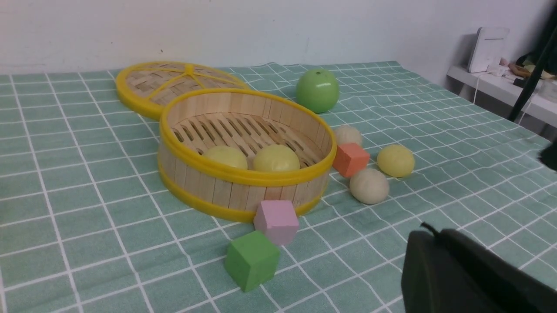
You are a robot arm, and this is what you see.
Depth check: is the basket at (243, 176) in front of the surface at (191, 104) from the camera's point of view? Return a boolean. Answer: True
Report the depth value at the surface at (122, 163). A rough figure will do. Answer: 46 centimeters.
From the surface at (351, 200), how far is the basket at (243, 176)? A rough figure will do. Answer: 17 centimeters.
